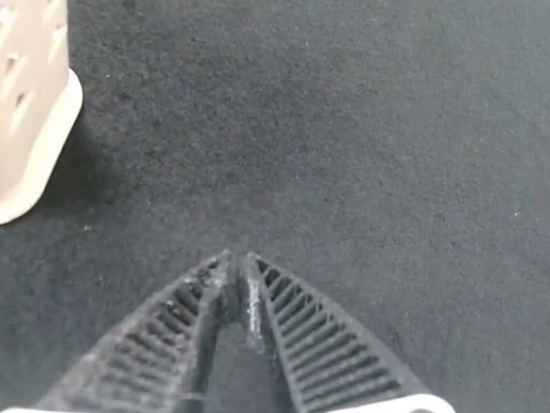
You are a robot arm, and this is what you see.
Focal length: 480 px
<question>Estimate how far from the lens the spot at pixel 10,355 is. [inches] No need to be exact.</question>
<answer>6</answer>
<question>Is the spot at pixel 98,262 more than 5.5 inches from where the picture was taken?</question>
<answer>yes</answer>
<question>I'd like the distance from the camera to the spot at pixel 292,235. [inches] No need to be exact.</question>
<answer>8</answer>
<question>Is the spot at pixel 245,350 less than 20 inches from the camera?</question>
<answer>yes</answer>
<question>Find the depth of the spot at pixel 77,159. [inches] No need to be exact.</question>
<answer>7</answer>
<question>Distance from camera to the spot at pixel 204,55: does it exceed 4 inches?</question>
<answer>yes</answer>
